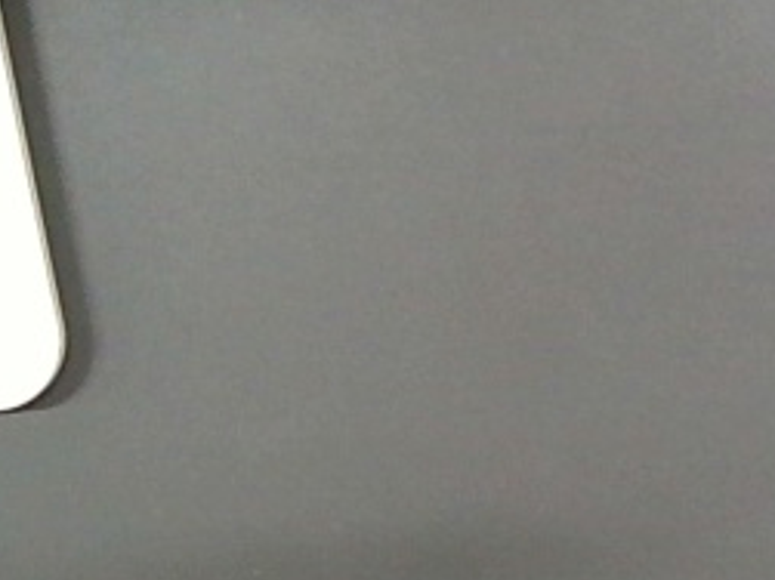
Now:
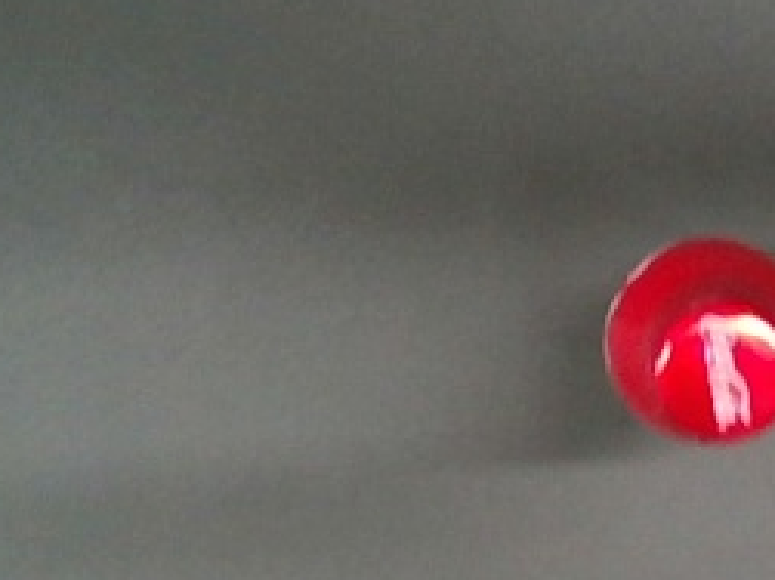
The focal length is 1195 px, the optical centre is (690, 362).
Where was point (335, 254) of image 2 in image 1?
out of view
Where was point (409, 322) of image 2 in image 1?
out of view
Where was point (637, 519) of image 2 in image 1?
[624, 13]
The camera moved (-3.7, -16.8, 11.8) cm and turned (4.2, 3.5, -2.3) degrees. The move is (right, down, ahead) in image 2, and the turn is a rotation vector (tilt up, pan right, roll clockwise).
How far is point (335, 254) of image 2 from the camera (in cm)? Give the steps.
Match in image 1: out of view, so can't triangulate
Depth ≈ 39.4 cm
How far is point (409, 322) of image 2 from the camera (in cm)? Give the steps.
Match in image 1: out of view, so can't triangulate
Depth ≈ 39.6 cm
